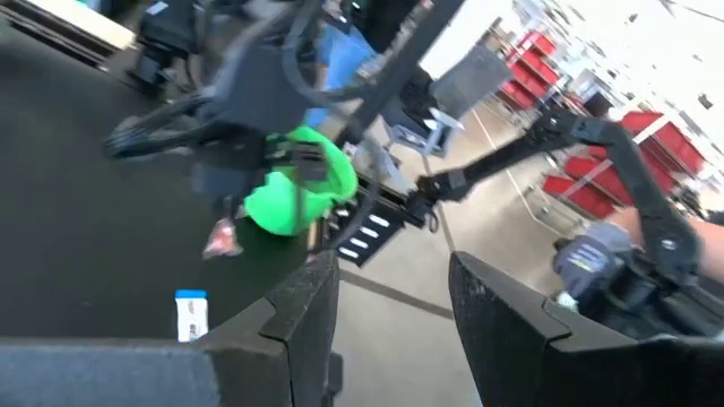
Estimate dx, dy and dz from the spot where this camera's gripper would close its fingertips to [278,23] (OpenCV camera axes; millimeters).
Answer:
(-60, -127, 105)

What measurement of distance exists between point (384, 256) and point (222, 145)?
1.943m

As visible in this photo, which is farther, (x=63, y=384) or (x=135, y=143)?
(x=135, y=143)

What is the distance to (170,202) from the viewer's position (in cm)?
52.2

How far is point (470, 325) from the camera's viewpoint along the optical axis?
0.089m

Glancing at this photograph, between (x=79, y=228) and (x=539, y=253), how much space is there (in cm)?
385.4

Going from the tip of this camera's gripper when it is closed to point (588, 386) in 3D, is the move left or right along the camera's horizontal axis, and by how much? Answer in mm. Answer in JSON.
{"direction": "right", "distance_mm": 21}

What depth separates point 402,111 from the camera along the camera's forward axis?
7.609ft

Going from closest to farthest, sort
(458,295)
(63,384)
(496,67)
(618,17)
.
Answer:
(63,384) → (458,295) → (496,67) → (618,17)

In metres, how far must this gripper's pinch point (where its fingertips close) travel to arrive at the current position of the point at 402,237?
2.344

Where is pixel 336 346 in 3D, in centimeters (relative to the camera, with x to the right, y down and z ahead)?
(-11.8, 59.4, 155.2)

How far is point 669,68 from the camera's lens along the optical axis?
4.132 meters

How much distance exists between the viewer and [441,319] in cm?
208.6

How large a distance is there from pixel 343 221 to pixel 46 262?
0.557 metres

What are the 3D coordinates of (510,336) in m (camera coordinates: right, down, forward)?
(0.028, 0.025, 0.070)

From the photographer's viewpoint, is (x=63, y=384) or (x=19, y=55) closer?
(x=63, y=384)

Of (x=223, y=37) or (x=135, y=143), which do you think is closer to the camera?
(x=223, y=37)

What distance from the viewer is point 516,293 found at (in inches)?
3.01

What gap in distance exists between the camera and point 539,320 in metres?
0.065

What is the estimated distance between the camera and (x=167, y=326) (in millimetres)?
413

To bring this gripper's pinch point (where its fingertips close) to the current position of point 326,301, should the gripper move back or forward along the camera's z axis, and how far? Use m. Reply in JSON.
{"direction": "back", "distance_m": 0.025}

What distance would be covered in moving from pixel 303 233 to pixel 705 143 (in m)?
4.760

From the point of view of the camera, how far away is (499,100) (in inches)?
207.30

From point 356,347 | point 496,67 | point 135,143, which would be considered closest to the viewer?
point 135,143

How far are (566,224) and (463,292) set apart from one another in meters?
4.917

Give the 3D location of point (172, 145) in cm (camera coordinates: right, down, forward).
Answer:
(-16.2, -5.2, 30.8)

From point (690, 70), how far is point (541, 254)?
2.732 m
